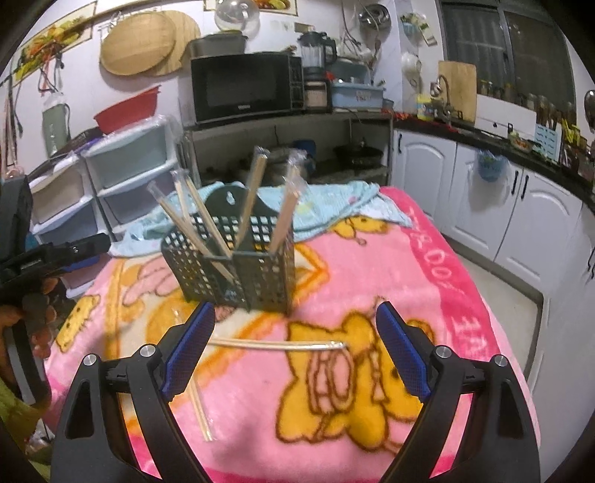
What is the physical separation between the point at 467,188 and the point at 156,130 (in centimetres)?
146.2

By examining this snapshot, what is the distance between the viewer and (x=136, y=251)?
0.454 meters

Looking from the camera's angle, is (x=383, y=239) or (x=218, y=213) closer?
(x=218, y=213)

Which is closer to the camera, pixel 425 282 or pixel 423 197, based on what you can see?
pixel 425 282

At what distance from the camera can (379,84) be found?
3.411ft

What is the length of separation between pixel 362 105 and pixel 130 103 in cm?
113.2

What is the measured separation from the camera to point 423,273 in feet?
1.145

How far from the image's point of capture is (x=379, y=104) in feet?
3.700

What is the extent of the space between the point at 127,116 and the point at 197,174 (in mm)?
357

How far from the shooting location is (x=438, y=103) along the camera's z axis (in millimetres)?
1129

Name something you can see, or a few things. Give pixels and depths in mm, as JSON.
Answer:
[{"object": "wrapped chopsticks", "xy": [279, 346], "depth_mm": 263}, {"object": "utensil basket", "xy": [238, 268], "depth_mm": 271}]

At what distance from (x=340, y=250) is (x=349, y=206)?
0.528 ft

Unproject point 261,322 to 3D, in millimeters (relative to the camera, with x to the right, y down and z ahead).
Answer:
(-47, 107, 299)

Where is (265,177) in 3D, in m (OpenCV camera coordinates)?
(-0.138, -0.306, 1.021)

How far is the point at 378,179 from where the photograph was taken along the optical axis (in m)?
1.412

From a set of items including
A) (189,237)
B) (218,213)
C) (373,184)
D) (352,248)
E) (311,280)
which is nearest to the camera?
(189,237)

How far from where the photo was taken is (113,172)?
58.5 centimetres

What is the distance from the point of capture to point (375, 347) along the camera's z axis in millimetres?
253
